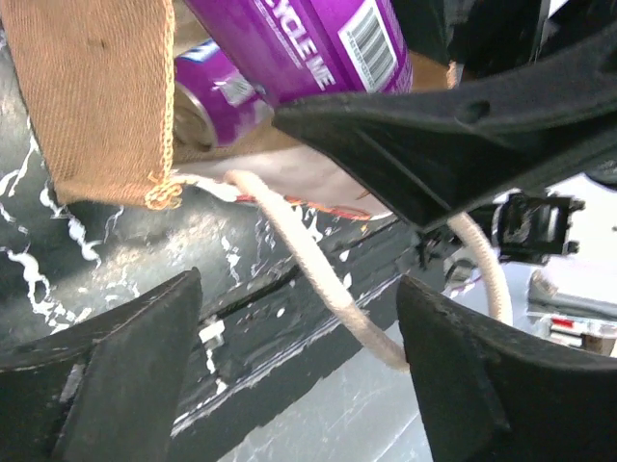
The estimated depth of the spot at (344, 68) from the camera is 13.2 cm.
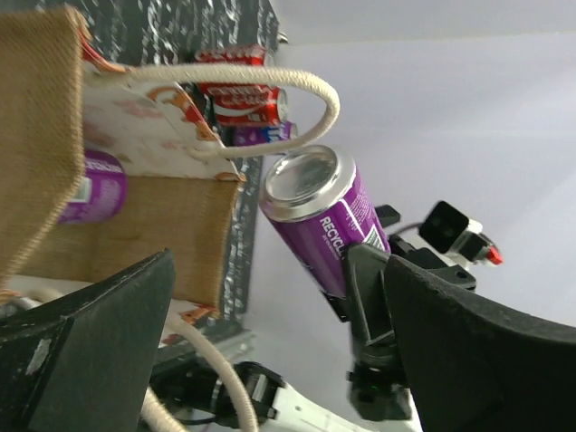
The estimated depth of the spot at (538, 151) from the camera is 75.2 cm.
